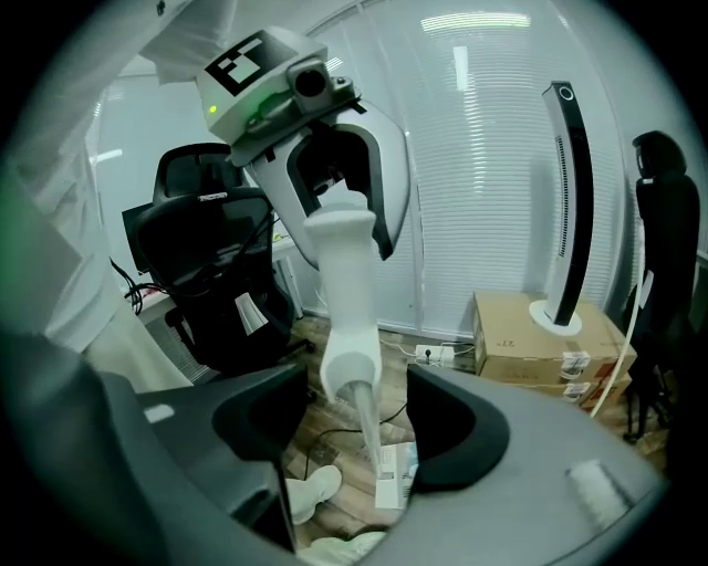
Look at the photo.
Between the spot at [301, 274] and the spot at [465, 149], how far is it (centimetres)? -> 144.2 centimetres
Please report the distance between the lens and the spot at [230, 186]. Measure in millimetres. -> 440 millimetres
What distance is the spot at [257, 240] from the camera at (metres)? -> 0.616 metres
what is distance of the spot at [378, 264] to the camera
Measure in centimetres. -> 103.5 centimetres
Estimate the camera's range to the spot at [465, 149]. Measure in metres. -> 0.563 metres
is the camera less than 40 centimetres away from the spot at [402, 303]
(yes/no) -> no
